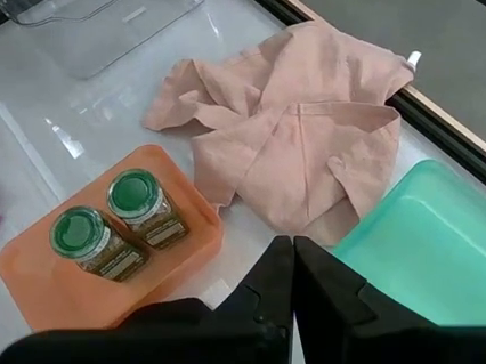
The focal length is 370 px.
<question>how long is the orange tray seen at x=25, y=284 actually, not in the image
Reply in plain English.</question>
<answer>Around 18.7 centimeters long.</answer>
<question>Depth to the teal tray seen at x=459, y=266, please. Reply in plain English.</question>
<answer>It's 37.0 centimeters away.</answer>
